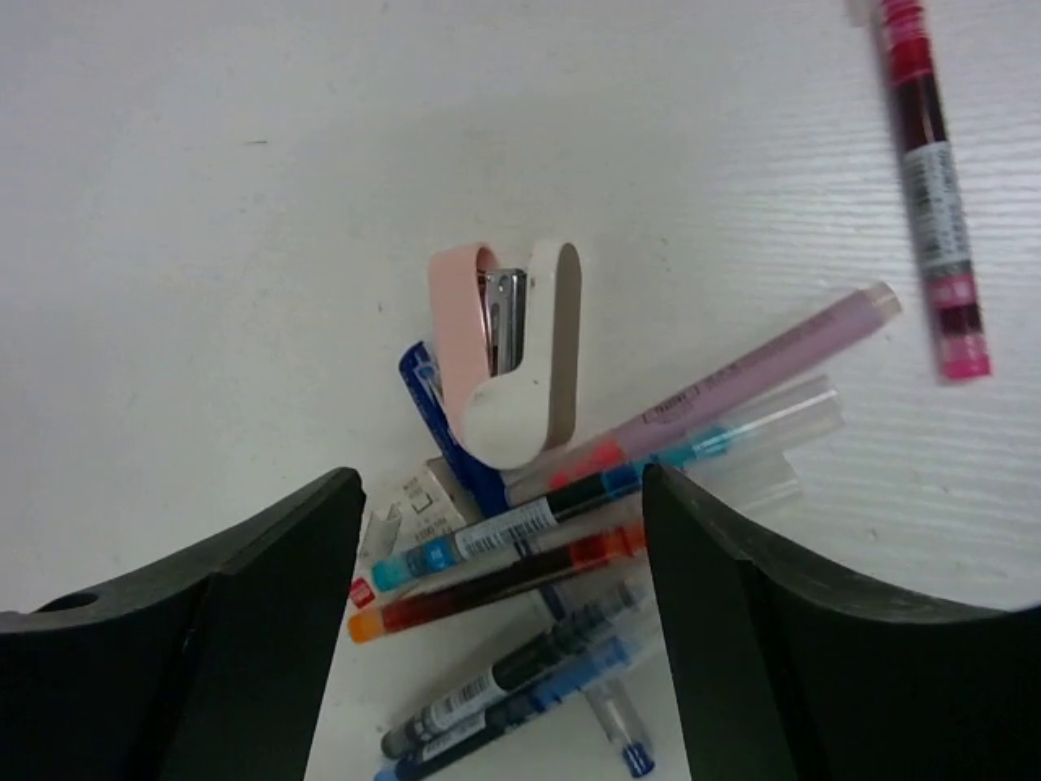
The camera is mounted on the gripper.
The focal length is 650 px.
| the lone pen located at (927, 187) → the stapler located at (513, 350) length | 11.3 cm |
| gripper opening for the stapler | 4.0 cm |
